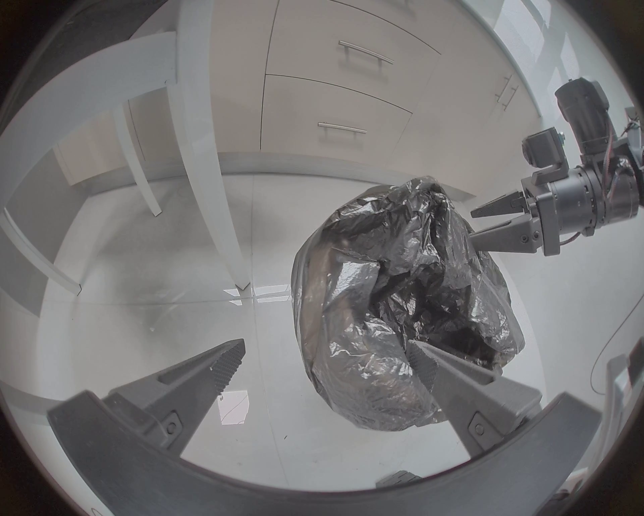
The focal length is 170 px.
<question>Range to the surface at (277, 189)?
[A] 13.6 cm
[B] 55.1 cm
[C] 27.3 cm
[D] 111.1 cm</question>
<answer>B</answer>
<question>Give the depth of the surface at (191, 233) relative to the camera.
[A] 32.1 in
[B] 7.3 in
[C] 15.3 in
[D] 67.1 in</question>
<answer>C</answer>
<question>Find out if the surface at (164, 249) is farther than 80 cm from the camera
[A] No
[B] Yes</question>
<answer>A</answer>
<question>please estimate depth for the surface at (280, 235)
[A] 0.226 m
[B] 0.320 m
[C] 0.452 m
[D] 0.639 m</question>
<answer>C</answer>
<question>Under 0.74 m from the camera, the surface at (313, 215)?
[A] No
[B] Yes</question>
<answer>B</answer>
